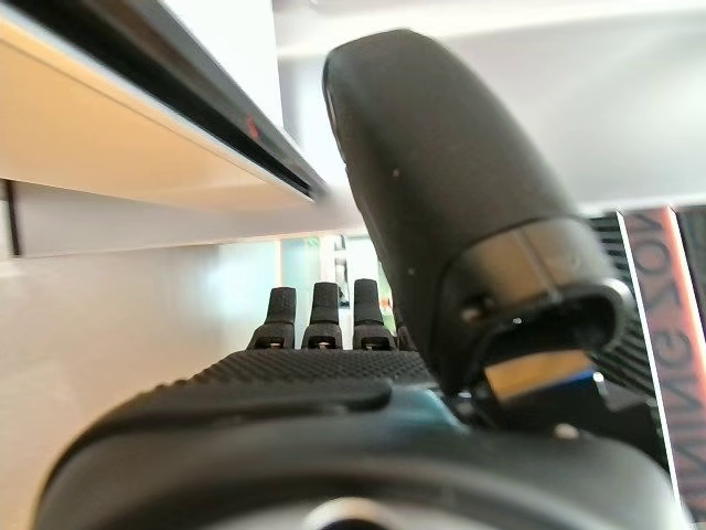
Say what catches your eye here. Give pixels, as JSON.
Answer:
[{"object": "dark panel", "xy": [688, 364]}]

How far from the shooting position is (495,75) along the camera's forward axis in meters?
0.653
